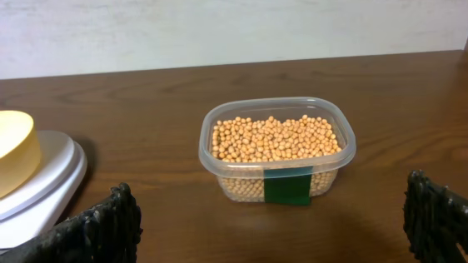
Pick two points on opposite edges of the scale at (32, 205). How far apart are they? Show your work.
True size: about 4.9 cm
Edge pixels: (19, 186), (63, 210)
Size in pixels = sqrt((63 - 19)^2 + (210 - 186)^2) = 50 px
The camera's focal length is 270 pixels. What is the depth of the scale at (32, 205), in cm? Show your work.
Depth = focal length * true size / size in pixels = 270 * 4.9 / 50 = 26.5 cm
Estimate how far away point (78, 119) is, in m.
0.444
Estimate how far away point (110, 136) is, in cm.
40.1
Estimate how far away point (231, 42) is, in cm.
58.4
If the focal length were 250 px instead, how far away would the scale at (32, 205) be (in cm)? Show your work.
Depth = focal length * true size / size in pixels = 250 * 4.9 / 50 = 24.5 cm
